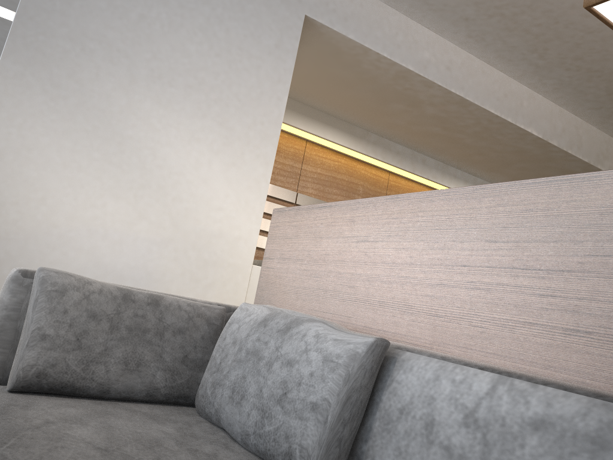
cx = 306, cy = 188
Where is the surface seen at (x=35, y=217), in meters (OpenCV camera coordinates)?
(-1.07, 0.12, 2.08)

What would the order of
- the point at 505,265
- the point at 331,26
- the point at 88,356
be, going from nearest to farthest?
the point at 505,265, the point at 88,356, the point at 331,26

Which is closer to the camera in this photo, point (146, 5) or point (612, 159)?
point (146, 5)

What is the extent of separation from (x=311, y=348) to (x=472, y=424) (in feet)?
1.21

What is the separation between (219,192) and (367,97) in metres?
1.66

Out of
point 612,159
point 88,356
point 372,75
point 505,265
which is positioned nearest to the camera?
point 505,265

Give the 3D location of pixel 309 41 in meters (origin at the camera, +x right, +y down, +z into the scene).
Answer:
(0.02, -0.87, 3.13)

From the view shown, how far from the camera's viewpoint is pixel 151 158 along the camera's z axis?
2.34m

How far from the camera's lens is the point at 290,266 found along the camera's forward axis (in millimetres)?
1820

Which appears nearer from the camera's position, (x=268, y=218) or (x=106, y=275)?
(x=106, y=275)

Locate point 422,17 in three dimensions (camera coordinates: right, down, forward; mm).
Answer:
(710, -1045, 3243)

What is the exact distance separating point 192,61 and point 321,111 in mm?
1823

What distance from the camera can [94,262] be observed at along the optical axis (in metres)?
2.18

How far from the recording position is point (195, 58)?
98.3 inches

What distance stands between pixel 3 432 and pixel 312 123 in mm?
3369

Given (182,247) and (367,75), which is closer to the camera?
(182,247)

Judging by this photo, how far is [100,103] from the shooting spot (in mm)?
2248

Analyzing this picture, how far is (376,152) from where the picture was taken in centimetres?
446

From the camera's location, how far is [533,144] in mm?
4033

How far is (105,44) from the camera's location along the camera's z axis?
228 cm

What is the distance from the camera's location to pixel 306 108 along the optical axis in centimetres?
413

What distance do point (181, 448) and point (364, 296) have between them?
608mm

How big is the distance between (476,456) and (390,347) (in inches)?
12.5
